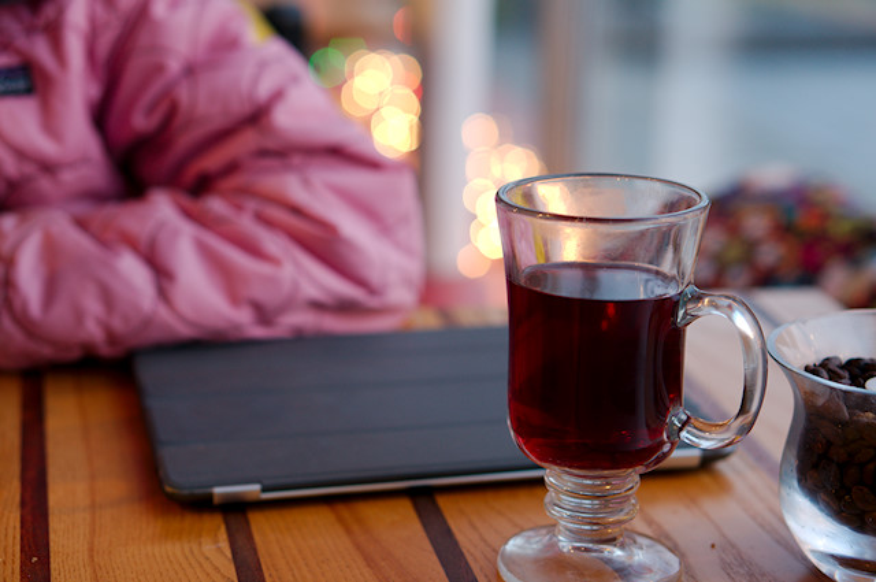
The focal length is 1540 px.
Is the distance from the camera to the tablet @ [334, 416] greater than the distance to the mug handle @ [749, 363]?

yes

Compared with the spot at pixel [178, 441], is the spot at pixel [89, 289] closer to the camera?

no

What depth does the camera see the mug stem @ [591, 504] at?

about 55.6 cm

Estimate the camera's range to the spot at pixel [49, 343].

about 72.6 cm

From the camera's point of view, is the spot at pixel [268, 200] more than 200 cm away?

no

